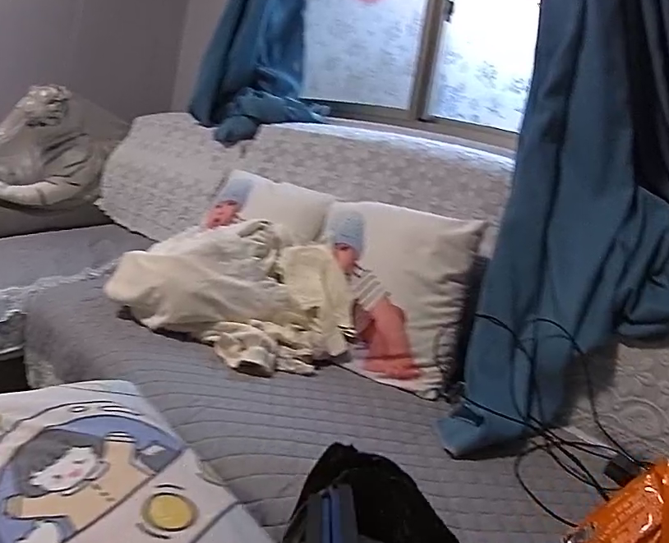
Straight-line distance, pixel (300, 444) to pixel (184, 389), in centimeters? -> 23.0 centimeters
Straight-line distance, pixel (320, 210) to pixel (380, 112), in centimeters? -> 76.3 centimeters
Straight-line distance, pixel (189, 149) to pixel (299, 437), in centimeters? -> 135.6 centimeters
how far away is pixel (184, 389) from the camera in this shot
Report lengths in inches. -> 31.7 inches
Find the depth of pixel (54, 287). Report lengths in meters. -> 1.193 meters
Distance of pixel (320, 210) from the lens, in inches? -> 49.2 inches
